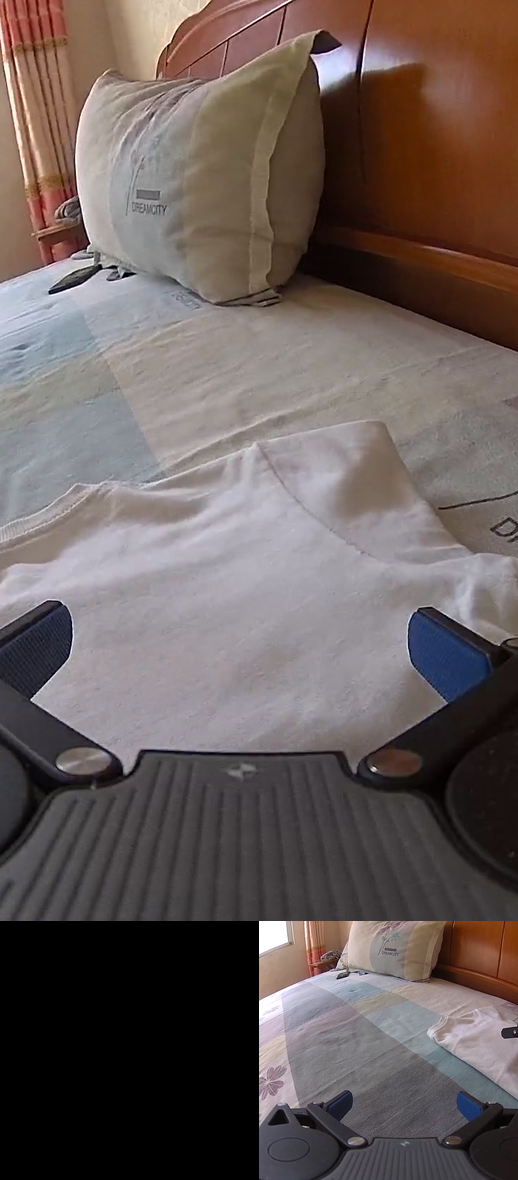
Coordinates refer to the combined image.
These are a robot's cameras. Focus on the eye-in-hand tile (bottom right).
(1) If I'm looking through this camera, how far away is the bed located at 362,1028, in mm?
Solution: 421 mm.
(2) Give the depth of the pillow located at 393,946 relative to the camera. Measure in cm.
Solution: 65.9 cm.
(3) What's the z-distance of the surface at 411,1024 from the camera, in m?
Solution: 0.413 m.
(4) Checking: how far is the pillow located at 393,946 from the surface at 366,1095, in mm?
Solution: 685 mm.
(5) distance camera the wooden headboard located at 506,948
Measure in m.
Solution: 0.432 m.
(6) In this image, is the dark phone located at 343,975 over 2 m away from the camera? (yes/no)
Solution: No.
